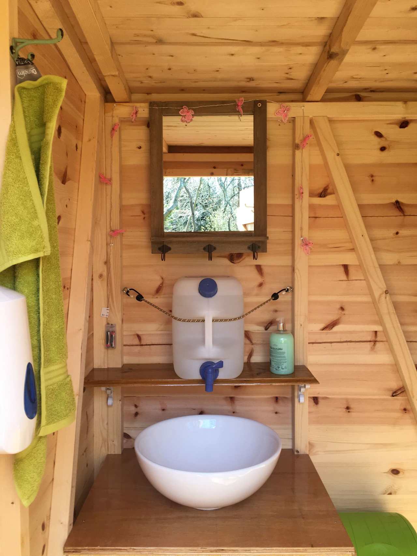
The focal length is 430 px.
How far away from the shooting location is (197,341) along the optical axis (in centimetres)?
139

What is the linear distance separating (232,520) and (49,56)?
1256 millimetres

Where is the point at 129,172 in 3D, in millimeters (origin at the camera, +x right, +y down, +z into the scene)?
(-283, -376, 1521)

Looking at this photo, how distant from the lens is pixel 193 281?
1.39 metres

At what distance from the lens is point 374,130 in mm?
1525

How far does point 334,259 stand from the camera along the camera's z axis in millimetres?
1535

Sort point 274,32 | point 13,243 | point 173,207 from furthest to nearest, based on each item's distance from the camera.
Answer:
point 173,207, point 274,32, point 13,243

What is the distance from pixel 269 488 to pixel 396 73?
4.47ft

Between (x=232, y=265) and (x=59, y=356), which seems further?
(x=232, y=265)

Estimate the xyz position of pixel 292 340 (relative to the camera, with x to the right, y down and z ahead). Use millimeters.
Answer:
(282, 210, 1432)

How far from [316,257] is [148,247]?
1.99 feet

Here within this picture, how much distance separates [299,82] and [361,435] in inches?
49.8

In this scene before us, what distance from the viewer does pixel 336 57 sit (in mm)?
1169

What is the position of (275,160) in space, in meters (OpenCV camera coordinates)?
(0.24, -0.42, 1.52)

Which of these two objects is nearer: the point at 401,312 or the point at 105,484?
the point at 105,484

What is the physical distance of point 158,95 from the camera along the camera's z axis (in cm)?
151

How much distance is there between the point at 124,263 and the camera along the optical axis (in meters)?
1.53

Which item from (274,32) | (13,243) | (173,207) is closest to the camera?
(13,243)

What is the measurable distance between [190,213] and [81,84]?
518 mm

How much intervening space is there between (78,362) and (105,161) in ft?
2.36

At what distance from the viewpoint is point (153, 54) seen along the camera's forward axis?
126 cm

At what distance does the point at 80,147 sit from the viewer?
4.31 feet

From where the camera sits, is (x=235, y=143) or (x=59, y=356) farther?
(x=235, y=143)
